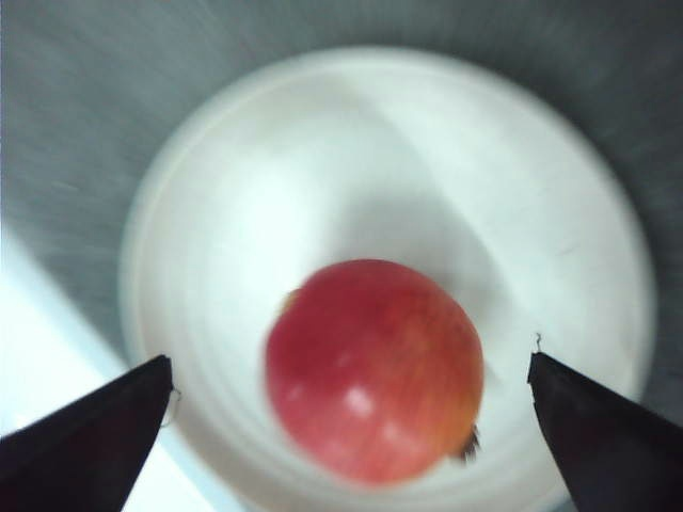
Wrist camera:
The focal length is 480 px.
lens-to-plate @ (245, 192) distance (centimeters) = 18.4
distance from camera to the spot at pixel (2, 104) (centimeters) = 20.3
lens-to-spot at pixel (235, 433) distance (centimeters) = 21.6
